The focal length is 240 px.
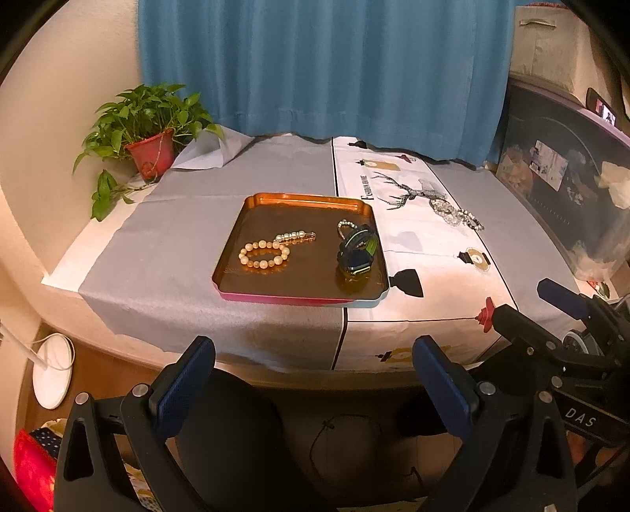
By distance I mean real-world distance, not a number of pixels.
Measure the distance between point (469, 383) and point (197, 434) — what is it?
263 mm

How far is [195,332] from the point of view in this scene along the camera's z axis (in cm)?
33.0

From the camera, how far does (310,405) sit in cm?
67.3

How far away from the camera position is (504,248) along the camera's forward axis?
16.77 inches

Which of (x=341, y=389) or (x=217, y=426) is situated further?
(x=341, y=389)

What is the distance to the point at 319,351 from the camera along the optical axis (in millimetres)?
356

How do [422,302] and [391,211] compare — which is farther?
[391,211]

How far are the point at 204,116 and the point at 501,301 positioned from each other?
803mm

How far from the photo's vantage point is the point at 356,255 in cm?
35.9

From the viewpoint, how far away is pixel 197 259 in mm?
370

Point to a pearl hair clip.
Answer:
[296,236]

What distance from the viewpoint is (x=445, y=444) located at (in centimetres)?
55.5

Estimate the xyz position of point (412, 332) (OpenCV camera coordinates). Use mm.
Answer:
(141, 92, 317)

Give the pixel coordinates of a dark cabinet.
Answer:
[567, 185]

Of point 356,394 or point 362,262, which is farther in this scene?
point 356,394

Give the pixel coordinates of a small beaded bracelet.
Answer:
[347, 225]

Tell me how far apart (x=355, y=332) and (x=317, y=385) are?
0.391 m

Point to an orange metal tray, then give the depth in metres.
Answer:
[276,203], 0.483 metres

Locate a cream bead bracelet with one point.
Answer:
[263, 255]

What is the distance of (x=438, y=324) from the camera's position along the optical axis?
1.018ft

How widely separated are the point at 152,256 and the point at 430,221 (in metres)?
0.556

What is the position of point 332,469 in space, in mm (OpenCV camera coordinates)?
(54, 590, 527)

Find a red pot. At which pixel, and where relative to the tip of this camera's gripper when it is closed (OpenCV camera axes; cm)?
[152,152], offset (-44.0, -34.9, 36.9)
